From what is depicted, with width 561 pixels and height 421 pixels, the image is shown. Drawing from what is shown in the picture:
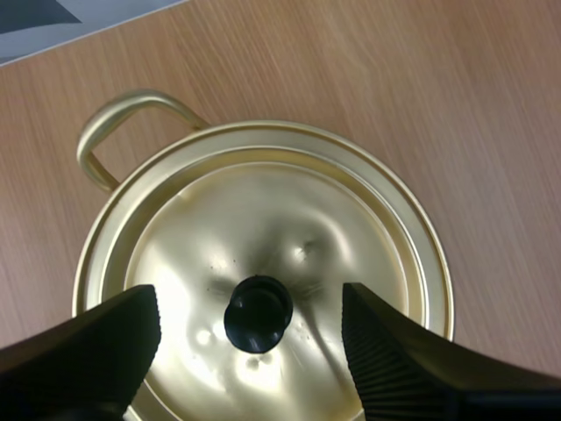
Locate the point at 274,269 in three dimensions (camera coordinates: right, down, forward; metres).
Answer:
(-0.006, 0.029, 0.168)

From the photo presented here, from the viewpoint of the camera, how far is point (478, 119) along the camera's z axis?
224mm

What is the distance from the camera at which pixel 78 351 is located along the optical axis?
76 mm

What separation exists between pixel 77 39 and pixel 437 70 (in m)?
0.25

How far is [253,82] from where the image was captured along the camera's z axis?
230 millimetres

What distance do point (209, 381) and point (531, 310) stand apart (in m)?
0.20

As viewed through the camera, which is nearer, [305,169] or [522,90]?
[305,169]

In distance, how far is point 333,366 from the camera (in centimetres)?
16.6

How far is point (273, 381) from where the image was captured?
0.547 feet

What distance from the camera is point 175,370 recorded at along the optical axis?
0.17 meters

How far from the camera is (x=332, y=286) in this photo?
0.17m

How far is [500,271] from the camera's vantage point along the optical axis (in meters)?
0.22

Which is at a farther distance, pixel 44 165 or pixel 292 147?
pixel 44 165

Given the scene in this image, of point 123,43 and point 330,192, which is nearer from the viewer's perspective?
point 330,192

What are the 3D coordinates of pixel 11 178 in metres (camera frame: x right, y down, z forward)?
(-0.191, -0.022, 0.235)

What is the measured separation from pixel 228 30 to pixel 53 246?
0.626 ft

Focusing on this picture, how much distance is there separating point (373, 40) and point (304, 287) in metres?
0.17

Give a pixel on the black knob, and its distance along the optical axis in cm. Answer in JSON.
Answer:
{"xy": [257, 313], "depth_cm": 13.7}
